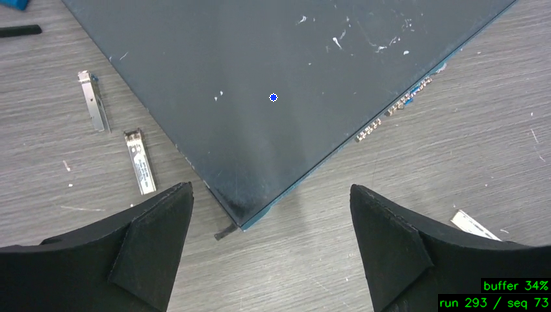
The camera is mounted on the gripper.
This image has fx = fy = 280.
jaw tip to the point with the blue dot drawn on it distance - 10.7 centimeters
